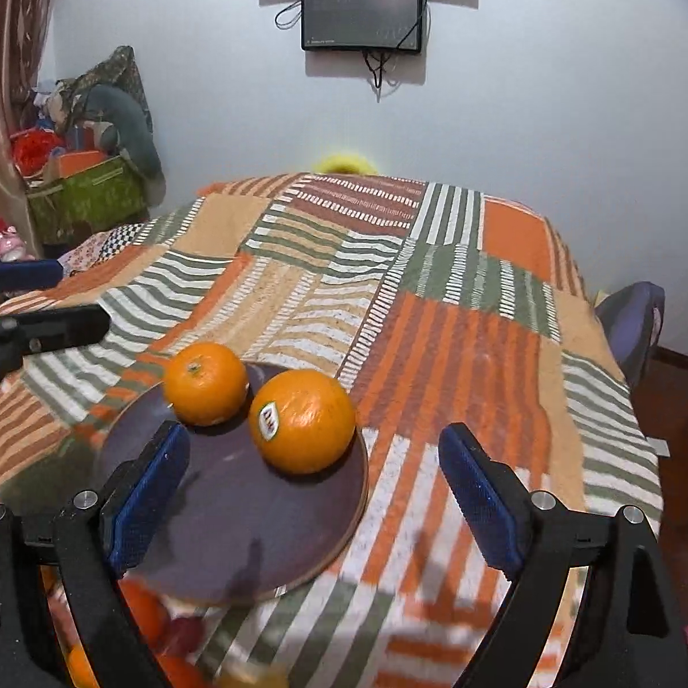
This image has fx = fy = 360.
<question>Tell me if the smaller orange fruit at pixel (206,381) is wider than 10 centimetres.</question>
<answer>no</answer>
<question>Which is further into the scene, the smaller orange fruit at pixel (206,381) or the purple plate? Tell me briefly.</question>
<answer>The smaller orange fruit is the more distant one.</answer>
